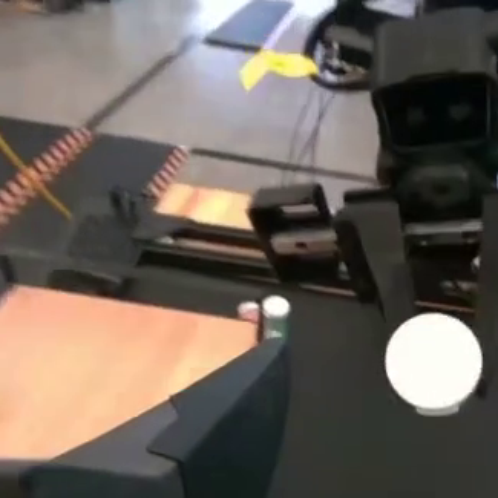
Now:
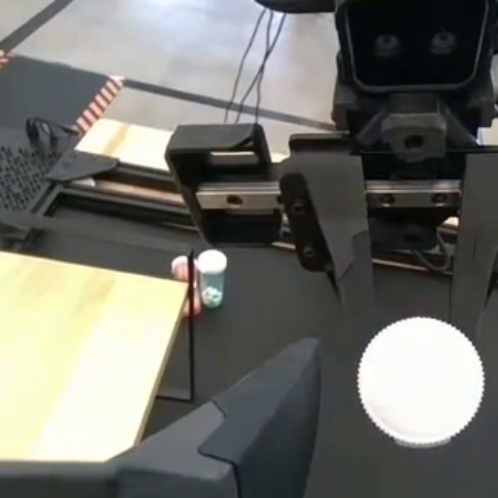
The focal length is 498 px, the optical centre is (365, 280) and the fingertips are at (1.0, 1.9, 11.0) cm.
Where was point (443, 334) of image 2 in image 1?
[451, 326]
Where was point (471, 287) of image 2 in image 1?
[490, 301]
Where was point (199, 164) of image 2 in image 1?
[272, 218]
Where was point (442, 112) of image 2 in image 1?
[463, 164]
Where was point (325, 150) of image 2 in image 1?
[370, 201]
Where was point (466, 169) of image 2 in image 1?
[483, 208]
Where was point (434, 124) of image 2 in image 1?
[456, 174]
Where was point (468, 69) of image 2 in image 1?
[482, 130]
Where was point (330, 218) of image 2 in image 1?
[375, 253]
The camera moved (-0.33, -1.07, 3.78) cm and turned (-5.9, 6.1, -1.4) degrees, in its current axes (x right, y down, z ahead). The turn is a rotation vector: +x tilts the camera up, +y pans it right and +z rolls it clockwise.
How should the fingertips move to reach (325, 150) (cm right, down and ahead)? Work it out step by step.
Same point in image 1: (370, 201)
Lens distortion: small
Corrected for the turn = (370, 201) rotated by (5.9, -6.1, 1.4) degrees = (319, 146)
Shift in x = 319 - 325 = -6 px, too small to triangulate
Depth by eye ~ 17.1 cm
Right of the camera = (x - centre x) * depth / focal length = (325 - 365) * 17.1 / 498 = -1.4 cm
Down from the camera = (y - centre y) * depth / focal length = (150 - 280) * 17.1 / 498 = -4.5 cm
From the fingertips = (right, down, depth) - fingertips = (-1.4, -4.5, 17.1) - (1.0, 1.9, 11.0) = (-2.4, -6.4, 6.1) cm
Between the fingers? no
